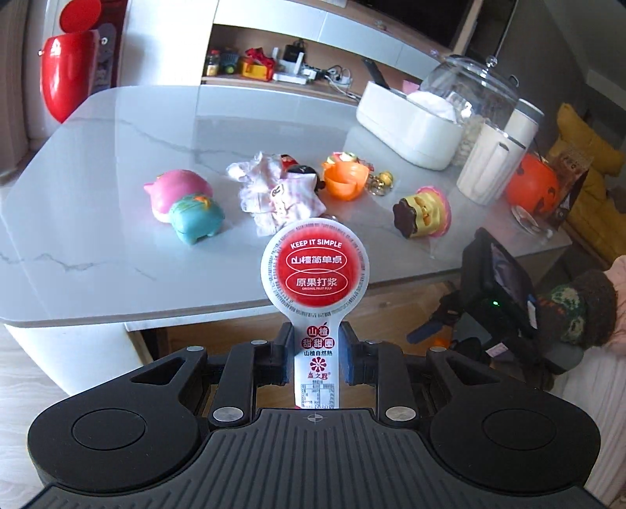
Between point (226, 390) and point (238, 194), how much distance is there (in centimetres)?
21.8

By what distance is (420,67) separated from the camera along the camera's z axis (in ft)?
5.17

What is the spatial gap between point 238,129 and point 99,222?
257 mm

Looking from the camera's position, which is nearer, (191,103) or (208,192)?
(208,192)

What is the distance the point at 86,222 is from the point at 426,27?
219.6cm

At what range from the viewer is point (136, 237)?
0.19 meters

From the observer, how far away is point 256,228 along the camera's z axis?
0.767 ft

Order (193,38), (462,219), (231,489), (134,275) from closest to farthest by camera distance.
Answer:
1. (231,489)
2. (134,275)
3. (462,219)
4. (193,38)

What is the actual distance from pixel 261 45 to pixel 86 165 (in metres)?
1.61

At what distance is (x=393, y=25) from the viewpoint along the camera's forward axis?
1394mm

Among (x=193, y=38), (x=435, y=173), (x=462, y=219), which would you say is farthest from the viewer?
(x=193, y=38)

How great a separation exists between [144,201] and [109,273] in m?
0.08

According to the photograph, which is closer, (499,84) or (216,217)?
(216,217)

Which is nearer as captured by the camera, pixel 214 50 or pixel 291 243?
pixel 291 243

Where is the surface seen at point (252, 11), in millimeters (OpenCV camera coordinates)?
(-295, -1199, 1022)

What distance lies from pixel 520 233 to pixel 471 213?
13.6 centimetres

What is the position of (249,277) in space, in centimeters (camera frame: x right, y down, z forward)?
(-4.3, 1.2, 19.4)

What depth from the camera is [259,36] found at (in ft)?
4.28

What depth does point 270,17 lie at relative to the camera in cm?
108.1

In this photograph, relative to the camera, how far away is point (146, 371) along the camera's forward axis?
0.240 ft

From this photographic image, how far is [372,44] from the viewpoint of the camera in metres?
1.36

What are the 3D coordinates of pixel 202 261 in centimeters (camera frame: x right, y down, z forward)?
(-7.6, 0.2, 19.1)

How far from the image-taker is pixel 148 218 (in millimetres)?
204
